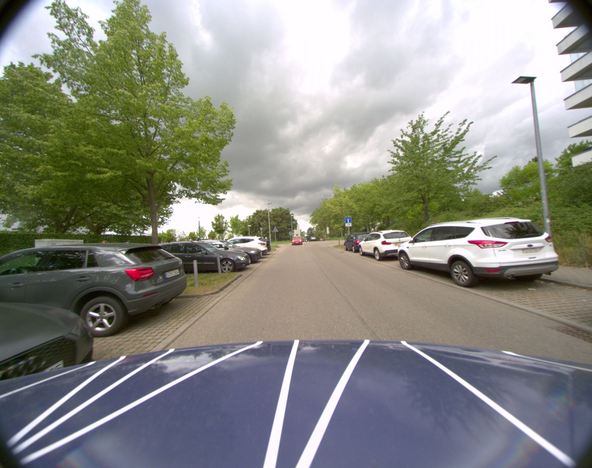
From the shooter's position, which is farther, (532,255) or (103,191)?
(103,191)

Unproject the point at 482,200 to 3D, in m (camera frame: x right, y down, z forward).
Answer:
(9.88, -1.93, 11.09)

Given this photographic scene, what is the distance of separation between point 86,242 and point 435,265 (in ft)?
66.5

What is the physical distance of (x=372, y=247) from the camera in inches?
447

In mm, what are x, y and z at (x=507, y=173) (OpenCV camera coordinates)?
(45391, -13563, 44950)

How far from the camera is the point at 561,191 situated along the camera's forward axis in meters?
7.35

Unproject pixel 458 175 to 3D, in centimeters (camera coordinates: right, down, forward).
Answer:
(1065, -401, 1369)

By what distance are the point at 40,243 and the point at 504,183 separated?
68244mm

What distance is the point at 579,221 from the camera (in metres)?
6.87

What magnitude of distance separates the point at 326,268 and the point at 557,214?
878cm

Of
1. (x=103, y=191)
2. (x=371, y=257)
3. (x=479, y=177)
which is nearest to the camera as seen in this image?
(x=103, y=191)

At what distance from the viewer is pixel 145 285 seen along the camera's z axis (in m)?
3.62

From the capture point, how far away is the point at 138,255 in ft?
12.9

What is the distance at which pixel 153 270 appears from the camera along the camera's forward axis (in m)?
3.85

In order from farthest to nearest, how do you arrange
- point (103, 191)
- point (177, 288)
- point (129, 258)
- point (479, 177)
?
point (479, 177) > point (103, 191) > point (177, 288) > point (129, 258)

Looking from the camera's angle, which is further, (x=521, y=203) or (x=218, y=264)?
(x=521, y=203)

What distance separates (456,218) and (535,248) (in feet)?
28.4

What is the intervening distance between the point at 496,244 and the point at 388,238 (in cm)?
554

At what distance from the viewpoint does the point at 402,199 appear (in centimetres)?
1487

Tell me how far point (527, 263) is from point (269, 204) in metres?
26.1

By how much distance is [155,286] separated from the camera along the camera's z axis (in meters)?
3.82

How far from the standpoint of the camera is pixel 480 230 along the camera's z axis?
497 cm

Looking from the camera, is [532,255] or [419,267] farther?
[419,267]
